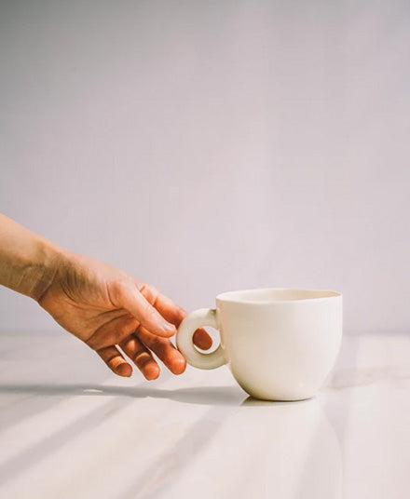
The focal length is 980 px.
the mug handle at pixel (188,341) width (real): 4 cm
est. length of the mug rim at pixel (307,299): 10 cm
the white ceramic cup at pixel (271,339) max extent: 13 cm
